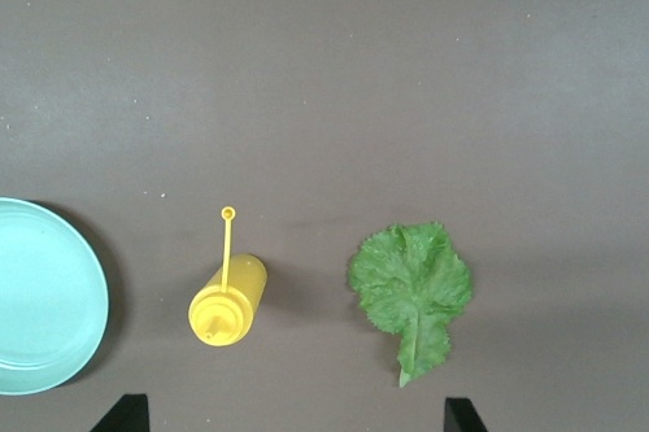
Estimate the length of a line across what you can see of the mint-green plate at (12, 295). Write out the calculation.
True size ≈ 19.5 cm
Opposite edges: (12, 199), (12, 393)
Size in the image = 393 - 199 = 194 px
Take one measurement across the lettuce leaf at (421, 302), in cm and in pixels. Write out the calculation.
True size ≈ 14.2 cm
Opposite edges: (385, 230), (447, 352)
Size in the image = √((447 - 385)² + (352 - 230)²) = 137 px
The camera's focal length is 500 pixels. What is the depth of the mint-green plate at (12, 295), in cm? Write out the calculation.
Distance from the camera = focal length · true size / size in the image = 500 · 19.5 / 194 = 50.3 cm
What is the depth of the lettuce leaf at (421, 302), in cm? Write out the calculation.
Distance from the camera = focal length · true size / size in the image = 500 · 14.2 / 137 = 51.8 cm
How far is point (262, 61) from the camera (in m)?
0.483
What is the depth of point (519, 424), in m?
0.532
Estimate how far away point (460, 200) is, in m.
0.502
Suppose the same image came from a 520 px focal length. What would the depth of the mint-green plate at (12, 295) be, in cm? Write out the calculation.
Distance from the camera = focal length · true size / size in the image = 520 · 19.5 / 194 = 52.3 cm
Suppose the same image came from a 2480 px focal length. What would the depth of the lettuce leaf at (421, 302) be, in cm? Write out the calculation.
Distance from the camera = focal length · true size / size in the image = 2480 · 14.2 / 137 = 257.1 cm
